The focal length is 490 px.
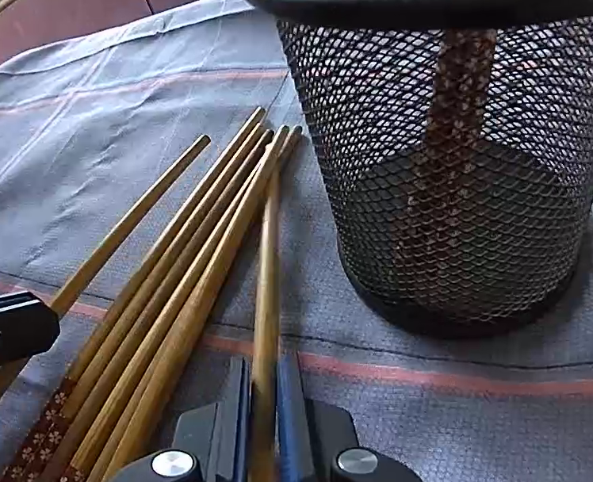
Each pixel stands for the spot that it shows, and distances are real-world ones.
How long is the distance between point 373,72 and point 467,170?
0.025 m

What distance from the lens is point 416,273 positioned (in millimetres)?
113

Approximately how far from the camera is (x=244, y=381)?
103 millimetres

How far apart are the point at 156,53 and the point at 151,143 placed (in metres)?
0.099

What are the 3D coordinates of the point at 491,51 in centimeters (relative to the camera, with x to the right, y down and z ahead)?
(3.0, -2.9, 6.6)

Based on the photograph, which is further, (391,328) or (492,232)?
(391,328)

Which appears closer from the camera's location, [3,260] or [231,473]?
[231,473]

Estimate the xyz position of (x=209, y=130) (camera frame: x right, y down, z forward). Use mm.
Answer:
(-38, -50, 212)

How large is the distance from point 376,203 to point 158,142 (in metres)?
0.144

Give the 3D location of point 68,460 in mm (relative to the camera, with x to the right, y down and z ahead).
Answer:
(-64, 62, 117)

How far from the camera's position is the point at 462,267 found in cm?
10.6

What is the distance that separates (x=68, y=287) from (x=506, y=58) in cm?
14.8

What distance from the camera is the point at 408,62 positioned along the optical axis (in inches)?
2.84

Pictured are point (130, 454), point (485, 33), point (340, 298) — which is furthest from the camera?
point (340, 298)

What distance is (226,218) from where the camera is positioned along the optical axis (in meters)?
0.166

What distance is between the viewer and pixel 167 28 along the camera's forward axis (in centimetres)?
29.8

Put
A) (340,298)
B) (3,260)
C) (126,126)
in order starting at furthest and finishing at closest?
1. (126,126)
2. (3,260)
3. (340,298)

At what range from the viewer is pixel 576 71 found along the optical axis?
0.227 ft

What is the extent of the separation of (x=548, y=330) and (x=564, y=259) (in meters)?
0.019

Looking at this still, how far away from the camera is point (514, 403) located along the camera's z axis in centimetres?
10.5

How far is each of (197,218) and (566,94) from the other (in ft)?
0.417

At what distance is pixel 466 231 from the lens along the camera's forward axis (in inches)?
3.81

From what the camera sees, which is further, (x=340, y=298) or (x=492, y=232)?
(x=340, y=298)
